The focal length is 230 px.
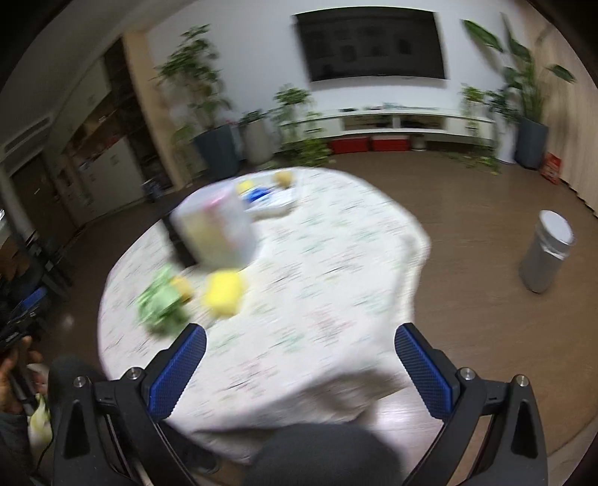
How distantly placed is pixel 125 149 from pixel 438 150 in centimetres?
355.3

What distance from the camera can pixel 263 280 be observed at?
0.338 m

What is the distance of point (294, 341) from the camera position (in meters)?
0.253

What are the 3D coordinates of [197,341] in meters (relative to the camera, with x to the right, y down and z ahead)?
(-0.049, 0.039, 0.098)

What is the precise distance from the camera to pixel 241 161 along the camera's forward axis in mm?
2288

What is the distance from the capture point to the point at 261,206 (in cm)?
49.5

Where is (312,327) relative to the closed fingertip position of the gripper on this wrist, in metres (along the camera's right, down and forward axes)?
(0.014, 0.043, 0.133)

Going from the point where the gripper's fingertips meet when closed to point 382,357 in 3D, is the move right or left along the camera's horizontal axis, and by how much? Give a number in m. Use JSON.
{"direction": "right", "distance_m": 0.099}

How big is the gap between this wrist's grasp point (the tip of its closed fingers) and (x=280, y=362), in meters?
0.134

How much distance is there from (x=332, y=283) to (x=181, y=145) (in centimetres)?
264.6

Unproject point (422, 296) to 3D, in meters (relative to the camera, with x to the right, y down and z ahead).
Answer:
(0.450, 0.135, 0.751)

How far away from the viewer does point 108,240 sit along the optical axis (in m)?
1.967

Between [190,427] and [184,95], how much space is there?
9.387ft

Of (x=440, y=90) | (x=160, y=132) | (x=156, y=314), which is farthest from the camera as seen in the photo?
(x=160, y=132)

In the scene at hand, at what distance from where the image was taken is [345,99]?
1.739 meters

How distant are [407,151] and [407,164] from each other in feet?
1.098

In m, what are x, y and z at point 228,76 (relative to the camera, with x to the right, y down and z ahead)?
(-0.697, -1.809, 1.639)

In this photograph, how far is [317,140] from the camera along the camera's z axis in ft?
5.664

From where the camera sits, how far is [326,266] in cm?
33.0

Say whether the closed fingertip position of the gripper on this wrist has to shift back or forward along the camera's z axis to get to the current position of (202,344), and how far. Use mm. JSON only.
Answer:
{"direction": "back", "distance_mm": 25}

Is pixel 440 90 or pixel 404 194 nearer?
pixel 404 194

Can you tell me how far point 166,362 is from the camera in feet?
0.235

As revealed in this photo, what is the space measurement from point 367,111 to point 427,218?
116.4 cm

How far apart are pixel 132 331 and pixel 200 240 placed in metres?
0.210

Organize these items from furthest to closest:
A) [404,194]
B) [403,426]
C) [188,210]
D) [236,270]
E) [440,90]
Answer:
[440,90]
[404,194]
[403,426]
[236,270]
[188,210]

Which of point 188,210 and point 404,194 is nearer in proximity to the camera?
point 188,210
